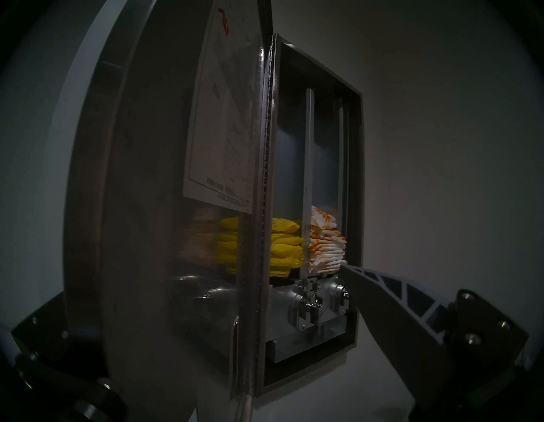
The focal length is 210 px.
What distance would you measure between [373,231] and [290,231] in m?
0.373

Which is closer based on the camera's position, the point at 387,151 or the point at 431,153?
the point at 431,153

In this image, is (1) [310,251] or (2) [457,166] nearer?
(1) [310,251]

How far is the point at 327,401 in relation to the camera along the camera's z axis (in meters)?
0.494

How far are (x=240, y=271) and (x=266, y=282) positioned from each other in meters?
0.047

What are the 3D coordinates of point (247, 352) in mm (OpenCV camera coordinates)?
(-38, 228, 314)

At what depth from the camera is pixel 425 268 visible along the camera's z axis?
0.595 metres

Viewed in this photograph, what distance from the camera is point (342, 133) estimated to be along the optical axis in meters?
0.492

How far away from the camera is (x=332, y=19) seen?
553 mm

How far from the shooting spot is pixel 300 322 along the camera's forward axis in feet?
1.206

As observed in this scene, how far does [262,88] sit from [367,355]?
0.807m

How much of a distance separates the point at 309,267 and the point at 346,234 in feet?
0.494

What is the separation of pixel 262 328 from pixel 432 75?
893 millimetres

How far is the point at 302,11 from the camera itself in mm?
472

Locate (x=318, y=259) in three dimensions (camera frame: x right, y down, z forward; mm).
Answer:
(92, 93, 399)

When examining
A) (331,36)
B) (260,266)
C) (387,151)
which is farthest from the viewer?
(387,151)

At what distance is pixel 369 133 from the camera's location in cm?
63.3

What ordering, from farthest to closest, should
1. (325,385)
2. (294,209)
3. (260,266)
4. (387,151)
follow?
(387,151) > (325,385) > (294,209) > (260,266)

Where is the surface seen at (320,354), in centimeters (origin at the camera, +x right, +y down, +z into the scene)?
(10.5, 30.9, 41.5)

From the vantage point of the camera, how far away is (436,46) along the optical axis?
54.5cm

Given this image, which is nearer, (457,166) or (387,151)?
(457,166)

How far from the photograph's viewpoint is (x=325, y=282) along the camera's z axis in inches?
16.92

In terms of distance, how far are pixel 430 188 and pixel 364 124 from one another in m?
0.289
